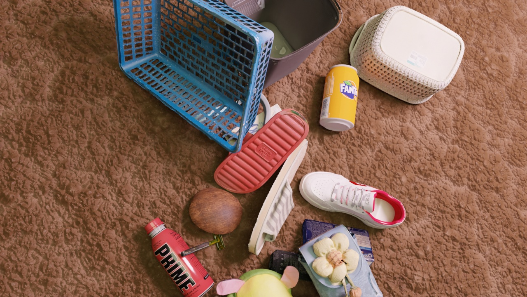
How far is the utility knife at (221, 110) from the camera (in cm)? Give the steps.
Edges: (194, 116), (240, 115)
Actual size across the line of sight ≈ 10.5 cm
Size in the image = √((240 - 194)² + (116 - 115)²) = 46 px
Focal length ≈ 380 px
Depth = focal length · actual size / size in the image = 380 · 10.5 / 46 = 86.7 cm
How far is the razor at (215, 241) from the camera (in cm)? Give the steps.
Edges: (180, 252), (224, 244)
Actual size across the line of sight ≈ 9.0 cm
Size in the image = √((224 - 180)² + (252 - 244)²) = 45 px
Depth = focal length · actual size / size in the image = 380 · 9.0 / 45 = 76.0 cm
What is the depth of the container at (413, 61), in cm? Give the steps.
Edges: (358, 29), (453, 78)
Actual size across the line of sight ≈ 25.6 cm
Size in the image = √((453 - 358)² + (78 - 29)²) = 107 px
Depth = focal length · actual size / size in the image = 380 · 25.6 / 107 = 90.9 cm
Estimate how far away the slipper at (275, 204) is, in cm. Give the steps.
Edges: (307, 140), (252, 252)
Actual size across the line of sight ≈ 26.6 cm
Size in the image = √((307 - 252)² + (252 - 140)²) = 125 px
Depth = focal length · actual size / size in the image = 380 · 26.6 / 125 = 80.9 cm
